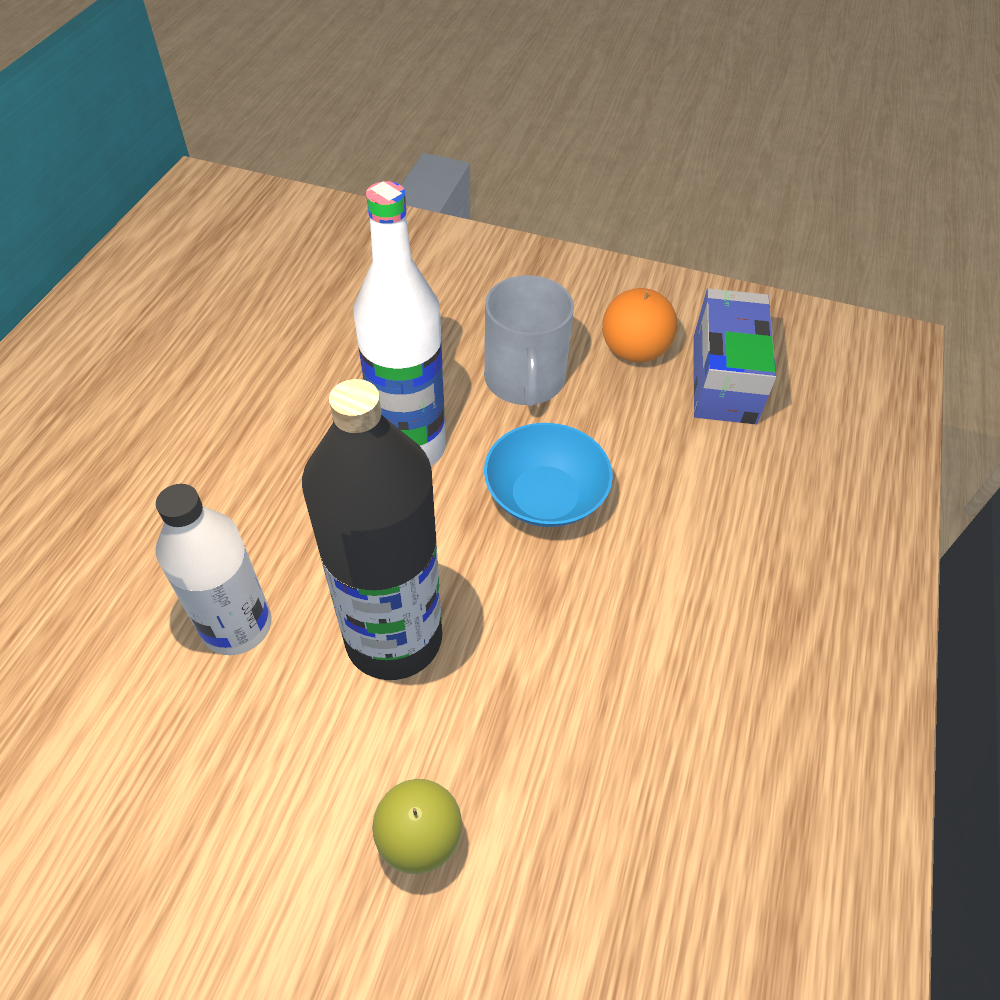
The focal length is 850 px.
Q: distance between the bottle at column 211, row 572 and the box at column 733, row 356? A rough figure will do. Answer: 557 mm
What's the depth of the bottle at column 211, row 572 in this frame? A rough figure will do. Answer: 644 mm
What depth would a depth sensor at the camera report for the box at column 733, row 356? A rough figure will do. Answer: 880 mm
